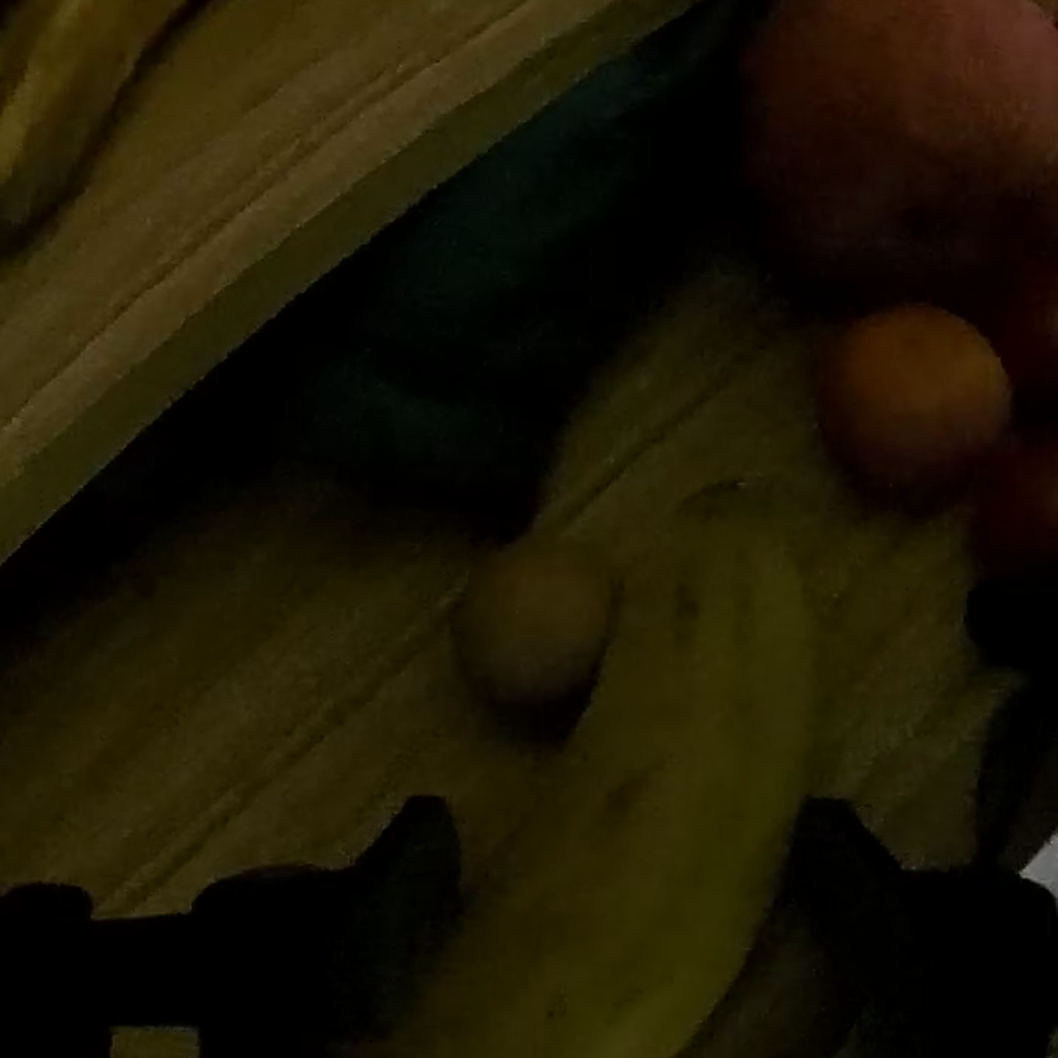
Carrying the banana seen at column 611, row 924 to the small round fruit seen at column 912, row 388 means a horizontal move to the right in the frame.
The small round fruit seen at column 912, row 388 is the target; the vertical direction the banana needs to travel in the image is up.
